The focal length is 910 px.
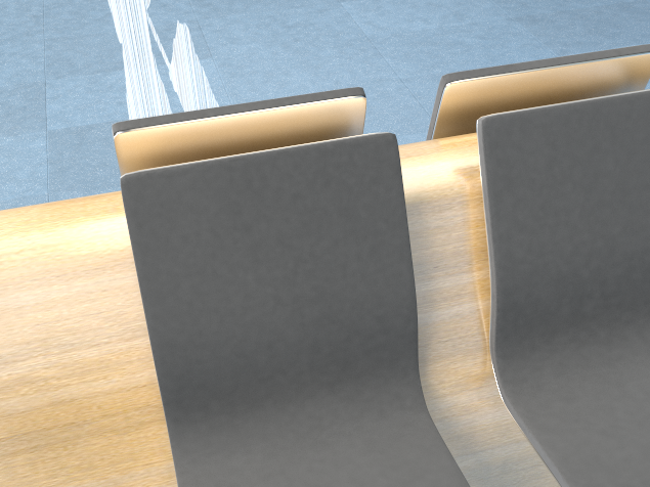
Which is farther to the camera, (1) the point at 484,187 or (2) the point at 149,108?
(2) the point at 149,108

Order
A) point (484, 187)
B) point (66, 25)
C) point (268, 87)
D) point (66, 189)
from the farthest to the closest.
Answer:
point (66, 25) → point (268, 87) → point (66, 189) → point (484, 187)

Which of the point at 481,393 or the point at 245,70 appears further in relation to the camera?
the point at 245,70

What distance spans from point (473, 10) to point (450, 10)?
4.4 inches

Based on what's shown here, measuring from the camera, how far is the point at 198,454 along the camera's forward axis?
169 cm

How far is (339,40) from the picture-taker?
428 cm

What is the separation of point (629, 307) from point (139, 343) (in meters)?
0.98

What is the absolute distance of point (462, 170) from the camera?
1752mm

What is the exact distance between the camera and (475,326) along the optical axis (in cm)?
182

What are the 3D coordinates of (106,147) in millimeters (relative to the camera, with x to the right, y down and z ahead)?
(-831, -365, 3503)

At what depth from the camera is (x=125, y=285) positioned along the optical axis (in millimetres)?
1642

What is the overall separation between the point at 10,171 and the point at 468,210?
2177 millimetres

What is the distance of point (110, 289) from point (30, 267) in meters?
0.14

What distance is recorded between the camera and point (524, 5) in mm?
4568

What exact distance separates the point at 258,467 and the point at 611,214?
83cm

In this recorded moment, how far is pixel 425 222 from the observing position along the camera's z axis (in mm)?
1742

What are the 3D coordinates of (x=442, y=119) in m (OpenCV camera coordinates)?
(0.25, -0.26, 1.89)

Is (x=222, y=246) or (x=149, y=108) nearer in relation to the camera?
(x=222, y=246)

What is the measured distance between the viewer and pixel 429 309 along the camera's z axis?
70.3 inches

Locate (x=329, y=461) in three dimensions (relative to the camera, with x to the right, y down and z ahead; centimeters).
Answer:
(1, 40, 166)

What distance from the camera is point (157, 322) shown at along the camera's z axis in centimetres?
160

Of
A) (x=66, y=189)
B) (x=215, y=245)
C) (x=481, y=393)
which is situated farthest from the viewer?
(x=66, y=189)

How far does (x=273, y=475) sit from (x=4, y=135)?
2.44 meters
